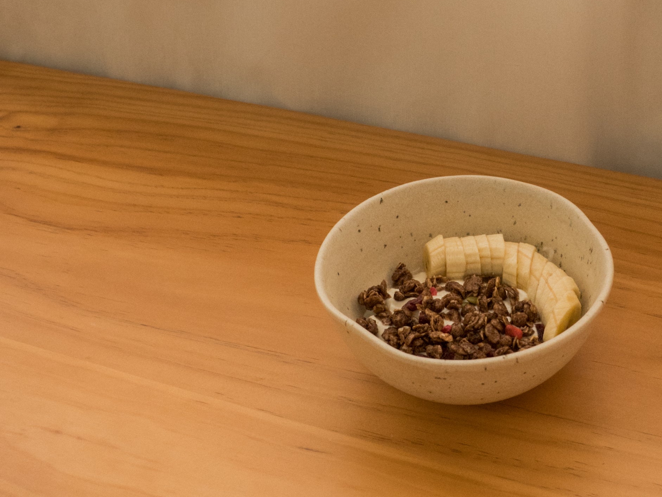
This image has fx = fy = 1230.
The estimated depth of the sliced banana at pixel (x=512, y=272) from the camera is 0.63 metres.
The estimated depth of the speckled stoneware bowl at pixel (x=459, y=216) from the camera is 0.66 metres.
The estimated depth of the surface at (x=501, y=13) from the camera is 0.74 metres.
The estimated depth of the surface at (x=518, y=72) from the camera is 0.75 metres.
